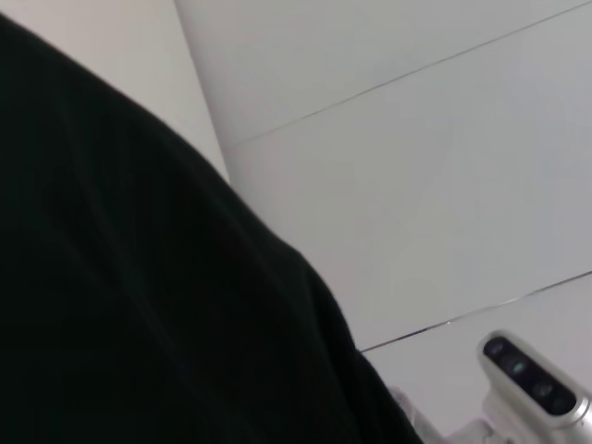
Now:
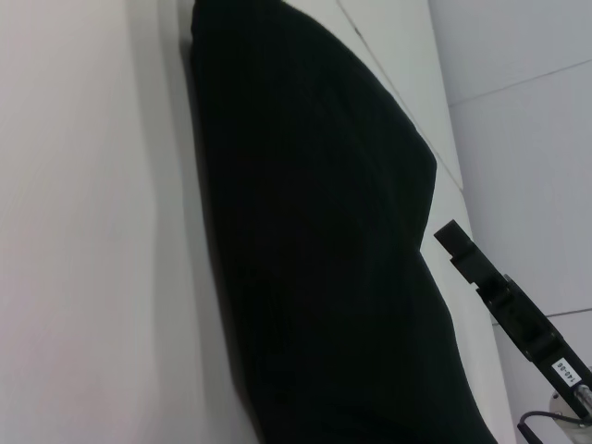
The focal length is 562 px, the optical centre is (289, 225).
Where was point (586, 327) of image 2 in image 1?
[382, 363]
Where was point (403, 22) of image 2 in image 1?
[145, 50]
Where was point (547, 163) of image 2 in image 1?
[324, 196]
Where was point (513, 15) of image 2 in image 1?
[274, 48]
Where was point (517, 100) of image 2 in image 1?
[288, 134]
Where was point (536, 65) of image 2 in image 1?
[301, 98]
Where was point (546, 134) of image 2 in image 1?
[319, 167]
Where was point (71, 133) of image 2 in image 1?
out of view
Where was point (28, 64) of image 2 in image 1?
out of view
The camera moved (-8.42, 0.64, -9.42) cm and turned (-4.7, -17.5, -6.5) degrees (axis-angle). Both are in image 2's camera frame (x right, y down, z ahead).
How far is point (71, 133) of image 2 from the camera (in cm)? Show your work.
In image 1: out of view, so can't triangulate
Depth ≈ 15.6 cm
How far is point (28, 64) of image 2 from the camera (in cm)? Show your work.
In image 1: out of view, so can't triangulate
Depth ≈ 14.8 cm
